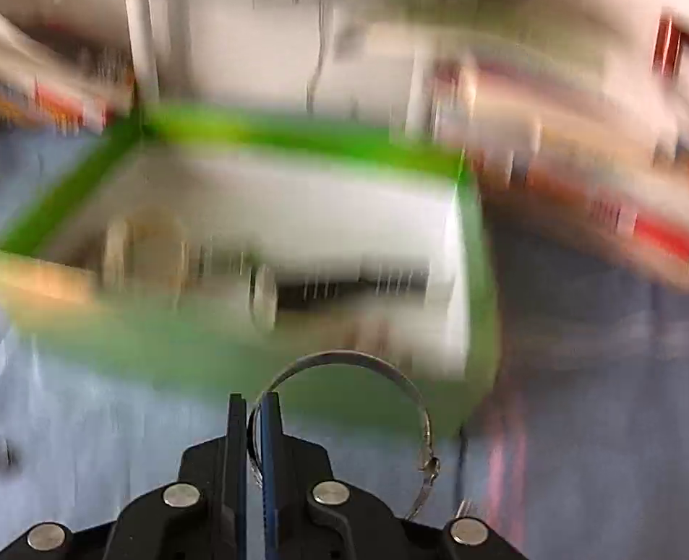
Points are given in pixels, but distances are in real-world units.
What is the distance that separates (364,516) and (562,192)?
372 mm

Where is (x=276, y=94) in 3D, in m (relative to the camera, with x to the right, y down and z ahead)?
(-0.085, -0.257, 0.573)

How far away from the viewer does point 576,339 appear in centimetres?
29.3

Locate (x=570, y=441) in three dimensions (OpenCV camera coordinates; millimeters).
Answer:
(143, 94, 235)

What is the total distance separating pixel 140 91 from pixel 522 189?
46.7 cm

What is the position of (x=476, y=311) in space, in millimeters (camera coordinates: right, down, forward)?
(71, 16, 229)

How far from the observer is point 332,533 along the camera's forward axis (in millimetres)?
71

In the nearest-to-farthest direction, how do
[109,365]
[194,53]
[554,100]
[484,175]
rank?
[109,365], [554,100], [484,175], [194,53]

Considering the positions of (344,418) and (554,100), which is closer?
(344,418)

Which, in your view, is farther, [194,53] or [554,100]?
[194,53]

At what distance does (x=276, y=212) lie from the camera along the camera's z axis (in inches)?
14.19

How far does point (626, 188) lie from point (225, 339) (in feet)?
1.118

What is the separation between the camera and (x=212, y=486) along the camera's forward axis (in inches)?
3.11

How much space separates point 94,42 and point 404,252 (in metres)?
0.518

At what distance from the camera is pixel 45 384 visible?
21.7cm

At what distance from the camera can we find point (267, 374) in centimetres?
20.5

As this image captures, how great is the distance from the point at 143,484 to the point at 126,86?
474mm

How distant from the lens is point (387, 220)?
370 millimetres

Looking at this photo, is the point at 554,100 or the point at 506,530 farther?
the point at 554,100

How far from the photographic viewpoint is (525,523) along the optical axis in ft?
0.652

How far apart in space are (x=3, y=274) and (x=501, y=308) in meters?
0.321

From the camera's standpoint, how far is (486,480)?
0.215 meters

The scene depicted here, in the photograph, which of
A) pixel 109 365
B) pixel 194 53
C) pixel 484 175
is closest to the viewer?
pixel 109 365
